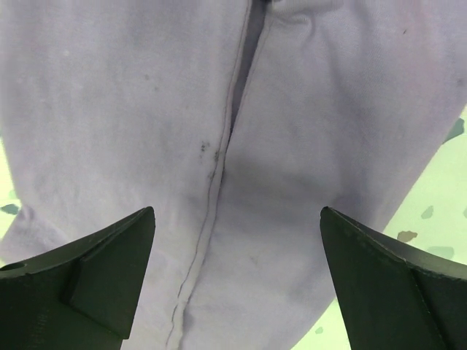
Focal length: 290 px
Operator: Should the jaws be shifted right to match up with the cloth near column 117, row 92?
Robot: no
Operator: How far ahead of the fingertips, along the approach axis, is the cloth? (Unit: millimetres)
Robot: That'd be 55 millimetres.
